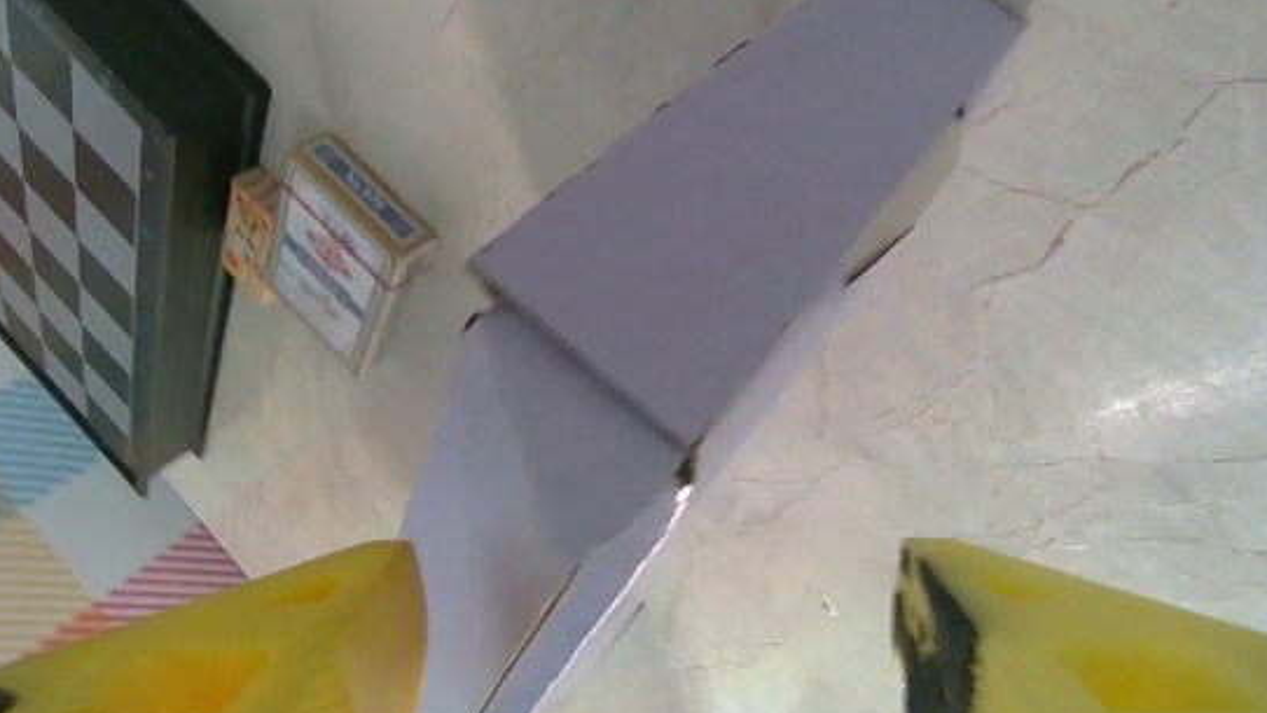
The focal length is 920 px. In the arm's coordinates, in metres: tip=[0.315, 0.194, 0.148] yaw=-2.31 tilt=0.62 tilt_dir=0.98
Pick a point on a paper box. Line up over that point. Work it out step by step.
Paper box: pixel (669, 286)
Going straight down, the gripper lands at: (1036, 129)
Gap right in the picture: about -0.016 m
Gap up in the picture: about 0.016 m (as if seen from straight overhead; perspective puts the point's pixel below the landing spot)
Picture right, in the arm's axes = (cos(yaw), sin(yaw)) = (cos(-2.31), sin(-2.31)) = (-0.674, -0.739)
Picture up, in the arm's axes = (-sin(yaw), cos(yaw)) = (0.739, -0.674)
Move = gap right * picture right + gap up * picture up = -0.016 * (-0.674, -0.739) + 0.016 * (0.739, -0.674) = (0.023, 0.001) m
Target = tip + move = (0.315, 0.194) + (0.023, 0.001) = (0.338, 0.195) m
Distance to move = sqrt(0.023^2 + 0.001^2) = 0.023 m
Already lined up (within 0.02 m)? 0.023 >= 0.02, so no
